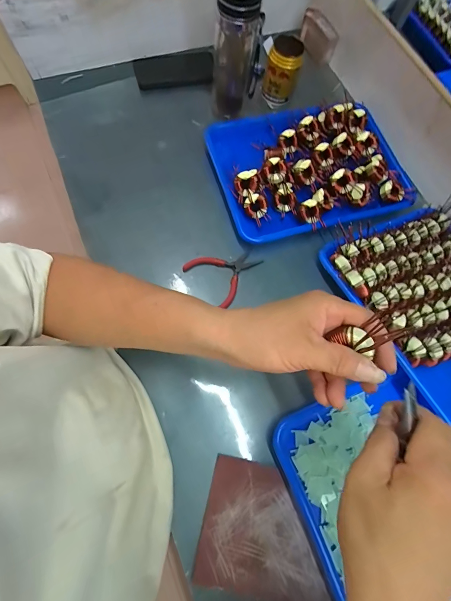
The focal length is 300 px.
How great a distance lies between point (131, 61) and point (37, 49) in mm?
173

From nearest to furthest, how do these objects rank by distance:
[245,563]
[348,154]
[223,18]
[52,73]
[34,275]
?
[34,275]
[245,563]
[223,18]
[348,154]
[52,73]

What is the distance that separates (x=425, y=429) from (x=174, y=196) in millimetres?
536

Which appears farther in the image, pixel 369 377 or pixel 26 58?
pixel 26 58

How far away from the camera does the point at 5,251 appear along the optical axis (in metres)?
0.28

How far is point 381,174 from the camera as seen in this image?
521 millimetres

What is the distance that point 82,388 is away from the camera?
32.4 centimetres

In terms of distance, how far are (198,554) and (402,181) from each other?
2.101ft

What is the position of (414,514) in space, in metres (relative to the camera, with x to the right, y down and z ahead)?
(0.117, 0.132, 0.186)

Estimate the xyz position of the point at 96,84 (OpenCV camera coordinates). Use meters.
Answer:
(-0.262, -0.439, 0.613)

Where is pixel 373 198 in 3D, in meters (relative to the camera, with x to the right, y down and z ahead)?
(0.266, -0.183, 0.542)

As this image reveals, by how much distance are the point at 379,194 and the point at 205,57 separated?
473mm

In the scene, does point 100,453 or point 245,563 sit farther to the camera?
point 245,563

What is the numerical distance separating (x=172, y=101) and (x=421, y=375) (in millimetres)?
660

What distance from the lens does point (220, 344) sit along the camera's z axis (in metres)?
0.26

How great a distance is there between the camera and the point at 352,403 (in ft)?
1.36

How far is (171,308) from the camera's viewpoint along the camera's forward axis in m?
0.28

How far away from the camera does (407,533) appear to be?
0.18 metres

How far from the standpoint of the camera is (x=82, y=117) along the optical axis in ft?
1.96

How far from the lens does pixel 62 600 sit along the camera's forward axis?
8.87 inches

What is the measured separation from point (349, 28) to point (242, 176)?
42.8 centimetres

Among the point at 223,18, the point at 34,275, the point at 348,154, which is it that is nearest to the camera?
the point at 34,275
